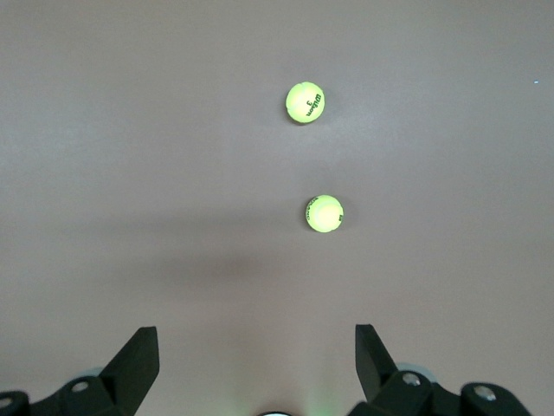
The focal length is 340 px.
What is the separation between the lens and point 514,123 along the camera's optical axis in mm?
622

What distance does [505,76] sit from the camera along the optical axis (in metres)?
0.610

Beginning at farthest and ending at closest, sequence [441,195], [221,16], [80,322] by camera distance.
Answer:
[80,322], [441,195], [221,16]

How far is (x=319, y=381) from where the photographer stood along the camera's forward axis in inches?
27.79

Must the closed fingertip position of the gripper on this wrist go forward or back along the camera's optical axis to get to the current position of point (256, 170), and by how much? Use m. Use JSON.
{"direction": "forward", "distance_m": 0.478}

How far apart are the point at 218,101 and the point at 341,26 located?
261 mm

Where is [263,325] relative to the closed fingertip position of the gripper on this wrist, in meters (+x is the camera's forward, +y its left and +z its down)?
(0.524, 0.021, 0.179)

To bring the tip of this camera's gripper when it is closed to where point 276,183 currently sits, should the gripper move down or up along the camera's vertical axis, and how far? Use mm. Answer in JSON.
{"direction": "up", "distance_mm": 110}

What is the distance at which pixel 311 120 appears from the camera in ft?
1.959

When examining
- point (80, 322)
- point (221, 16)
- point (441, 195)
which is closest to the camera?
point (221, 16)

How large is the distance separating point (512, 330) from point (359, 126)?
525 mm

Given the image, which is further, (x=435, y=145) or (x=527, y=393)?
(x=527, y=393)

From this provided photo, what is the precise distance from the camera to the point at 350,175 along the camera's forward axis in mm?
641

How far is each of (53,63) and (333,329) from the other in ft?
2.446

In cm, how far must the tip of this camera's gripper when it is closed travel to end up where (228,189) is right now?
50.1

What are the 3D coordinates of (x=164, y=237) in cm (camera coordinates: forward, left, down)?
(66.2, 22.8, 5.5)

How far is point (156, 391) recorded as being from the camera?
71.2cm

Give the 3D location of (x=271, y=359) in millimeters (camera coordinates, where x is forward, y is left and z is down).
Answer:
(699, 16, 314)

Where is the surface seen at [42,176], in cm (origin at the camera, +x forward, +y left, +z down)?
(64.7, 46.1, -6.4)

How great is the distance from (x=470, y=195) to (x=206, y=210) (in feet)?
1.681

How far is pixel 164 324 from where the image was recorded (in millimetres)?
690

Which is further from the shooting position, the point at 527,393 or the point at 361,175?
the point at 527,393

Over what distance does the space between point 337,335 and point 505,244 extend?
380 mm

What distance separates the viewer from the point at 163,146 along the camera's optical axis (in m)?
0.637

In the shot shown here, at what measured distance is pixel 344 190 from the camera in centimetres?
64.5

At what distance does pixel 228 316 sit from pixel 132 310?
0.199 metres
